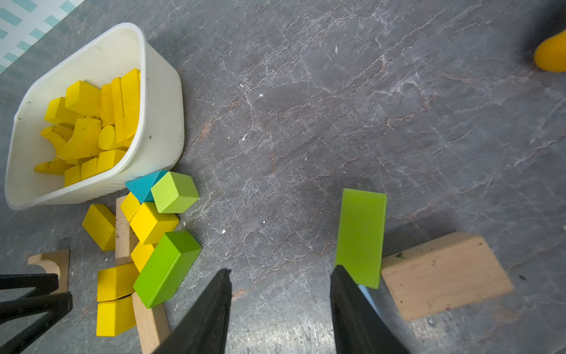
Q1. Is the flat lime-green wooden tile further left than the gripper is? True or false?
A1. false

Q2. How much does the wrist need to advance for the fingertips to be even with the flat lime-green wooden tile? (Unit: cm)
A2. About 4.2 centimeters, forward only.

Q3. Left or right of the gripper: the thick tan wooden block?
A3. Going by the photo, right.

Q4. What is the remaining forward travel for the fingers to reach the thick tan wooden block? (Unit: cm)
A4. About 1.8 centimeters.

